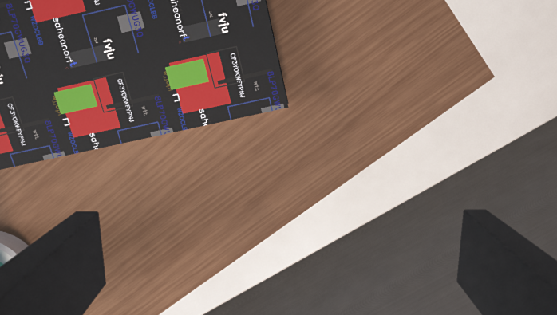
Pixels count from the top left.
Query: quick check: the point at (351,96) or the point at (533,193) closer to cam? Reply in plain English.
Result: The point at (351,96), it seems.
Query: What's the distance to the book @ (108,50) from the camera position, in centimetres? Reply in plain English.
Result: Maybe 32.5cm.
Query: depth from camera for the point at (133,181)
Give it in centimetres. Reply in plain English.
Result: That's 37.9cm.
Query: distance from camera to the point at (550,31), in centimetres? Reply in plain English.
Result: 34.3cm from the camera.
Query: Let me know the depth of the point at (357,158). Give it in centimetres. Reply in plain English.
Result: The depth is 37.0cm.
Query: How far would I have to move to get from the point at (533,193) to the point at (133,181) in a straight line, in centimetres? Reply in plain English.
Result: About 69.5cm, straight-line.
